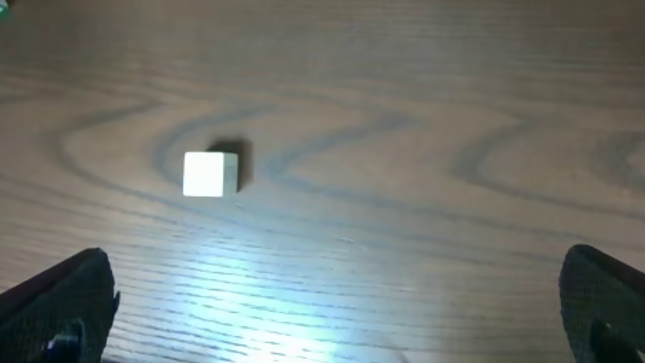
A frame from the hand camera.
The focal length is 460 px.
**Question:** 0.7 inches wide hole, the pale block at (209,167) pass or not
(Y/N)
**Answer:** N.

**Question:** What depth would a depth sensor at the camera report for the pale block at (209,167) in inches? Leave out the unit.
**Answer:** 12.6

